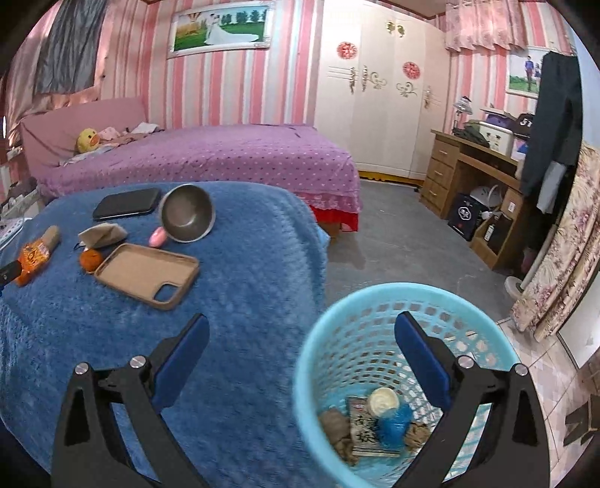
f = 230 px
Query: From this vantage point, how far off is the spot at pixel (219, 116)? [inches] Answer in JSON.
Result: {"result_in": 95.7}
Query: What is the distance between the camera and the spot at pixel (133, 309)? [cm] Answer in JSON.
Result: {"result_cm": 18.7}
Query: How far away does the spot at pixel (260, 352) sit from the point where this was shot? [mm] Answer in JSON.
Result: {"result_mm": 173}
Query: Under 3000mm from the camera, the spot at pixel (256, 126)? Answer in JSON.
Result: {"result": true}
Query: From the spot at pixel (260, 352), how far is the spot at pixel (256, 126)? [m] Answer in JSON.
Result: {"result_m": 2.184}
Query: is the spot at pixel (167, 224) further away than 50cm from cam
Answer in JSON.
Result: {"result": false}
